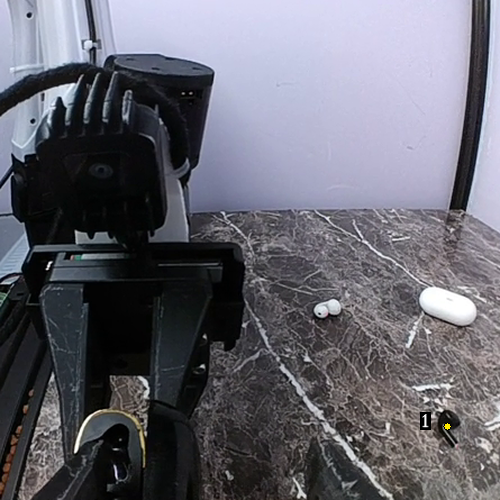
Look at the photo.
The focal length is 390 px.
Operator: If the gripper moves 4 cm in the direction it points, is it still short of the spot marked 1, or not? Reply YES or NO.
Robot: YES.
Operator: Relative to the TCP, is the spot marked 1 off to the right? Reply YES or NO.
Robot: YES.
